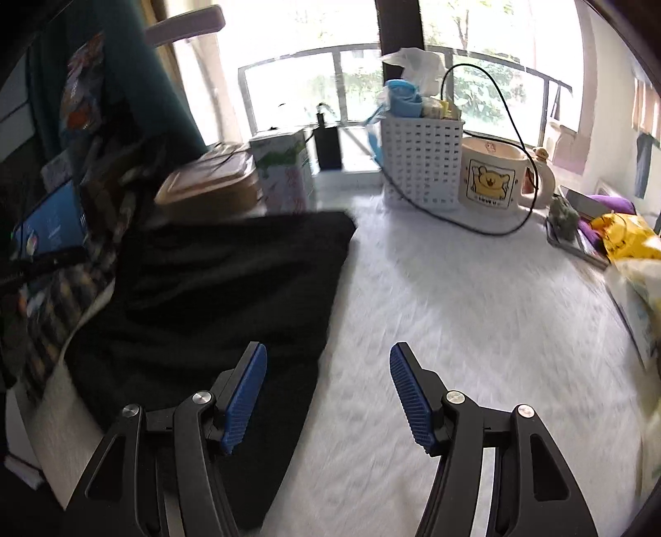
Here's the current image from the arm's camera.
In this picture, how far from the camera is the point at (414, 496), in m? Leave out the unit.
0.102
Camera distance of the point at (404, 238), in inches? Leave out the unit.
10.4
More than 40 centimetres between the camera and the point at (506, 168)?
Nope
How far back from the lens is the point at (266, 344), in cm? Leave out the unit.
18.6
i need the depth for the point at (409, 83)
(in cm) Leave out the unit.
20.3
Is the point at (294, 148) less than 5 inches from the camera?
Nope
